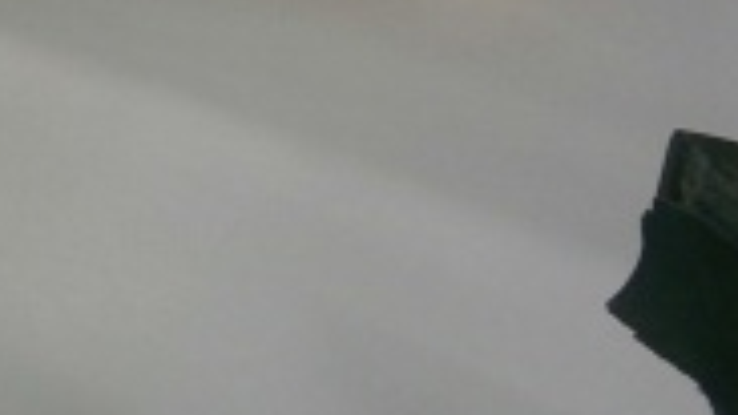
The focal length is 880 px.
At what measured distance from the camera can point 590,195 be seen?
0.802 ft

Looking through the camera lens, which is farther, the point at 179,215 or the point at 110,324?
the point at 179,215

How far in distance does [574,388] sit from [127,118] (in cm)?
13.8

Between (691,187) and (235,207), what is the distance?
0.151 m

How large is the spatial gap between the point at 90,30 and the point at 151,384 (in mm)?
142

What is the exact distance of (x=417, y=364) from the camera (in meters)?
0.202

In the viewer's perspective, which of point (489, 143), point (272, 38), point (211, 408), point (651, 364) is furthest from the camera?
point (272, 38)

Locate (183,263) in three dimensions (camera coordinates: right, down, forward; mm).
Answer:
(-46, 14, 214)

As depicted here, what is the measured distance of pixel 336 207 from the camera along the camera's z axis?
0.763ft

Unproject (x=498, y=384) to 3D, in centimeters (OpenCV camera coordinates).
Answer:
(2.6, 3.7, 20.0)

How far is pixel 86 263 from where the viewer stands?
0.692ft

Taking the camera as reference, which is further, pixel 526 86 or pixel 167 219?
pixel 526 86

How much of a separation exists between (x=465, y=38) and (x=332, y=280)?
0.369ft

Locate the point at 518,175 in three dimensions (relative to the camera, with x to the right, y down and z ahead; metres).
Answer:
(0.038, -0.009, 0.248)

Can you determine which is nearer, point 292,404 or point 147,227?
point 292,404

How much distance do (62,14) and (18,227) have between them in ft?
0.335

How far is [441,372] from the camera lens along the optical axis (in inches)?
7.90

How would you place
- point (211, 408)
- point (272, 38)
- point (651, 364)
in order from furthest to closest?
point (272, 38)
point (651, 364)
point (211, 408)

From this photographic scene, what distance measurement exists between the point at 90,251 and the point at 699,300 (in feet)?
0.512

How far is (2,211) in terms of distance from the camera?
22.0 cm

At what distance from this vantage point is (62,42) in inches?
10.82

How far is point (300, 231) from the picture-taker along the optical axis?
0.225 meters

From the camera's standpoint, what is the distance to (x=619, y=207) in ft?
0.794
